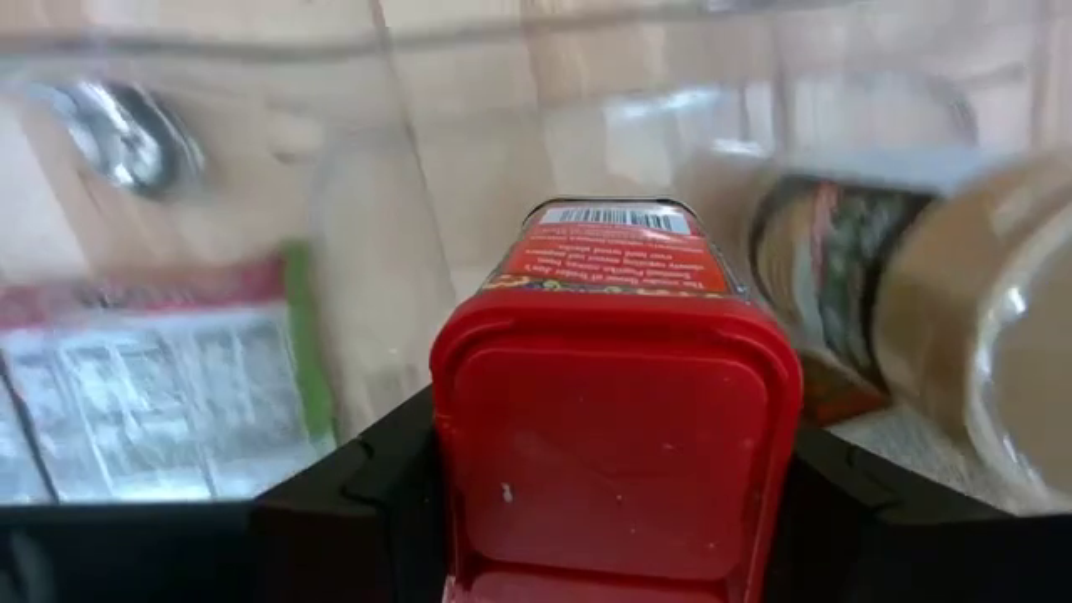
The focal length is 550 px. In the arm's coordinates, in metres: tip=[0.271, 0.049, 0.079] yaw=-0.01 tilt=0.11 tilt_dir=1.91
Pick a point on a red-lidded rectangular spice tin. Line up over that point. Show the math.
Red-lidded rectangular spice tin: pixel (618, 362)
Going straight down, the gripper lands at: (589, 396)
Error right in the picture ≈ 0.001 m
Error up in the picture ≈ 0.022 m
Picture right, in the arm's axes = (cos(yaw), sin(yaw)) = (cos(-0.01), sin(-0.01)) = (1.000, -0.010)
Picture up, in the arm's axes = (-sin(yaw), cos(yaw)) = (0.010, 1.000)
Move = error right * picture right + error up * picture up = 0.001 * (1.000, -0.010) + 0.022 * (0.010, 1.000) = (0.001, 0.022) m
Goal = tip + move = (0.271, 0.049) + (0.001, 0.022) = (0.272, 0.071) m
Length of the move = sqrt(0.001^2 + 0.022^2) = 0.022 m
Lined up before the move (within 0.02 m)? 0.022 >= 0.02, so no
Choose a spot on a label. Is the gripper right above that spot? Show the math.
Label: pixel (871, 267)
Going straight down, the gripper lands at: (589, 396)
Error right in the picture ≈ 0.056 m
Error up in the picture ≈ 0.026 m
Picture right, in the arm's axes = (cos(yaw), sin(yaw)) = (cos(-0.01), sin(-0.01)) = (1.000, -0.010)
Picture up, in the arm's axes = (-sin(yaw), cos(yaw)) = (0.010, 1.000)
Move = error right * picture right + error up * picture up = 0.056 * (1.000, -0.010) + 0.026 * (0.010, 1.000) = (0.056, 0.025) m
Goal = tip + move = (0.271, 0.049) + (0.056, 0.025) = (0.327, 0.074) m
Length of the move = sqrt(0.056^2 + 0.025^2) = 0.061 m
Lined up (within 0.02 m)? 0.061 >= 0.02, so no
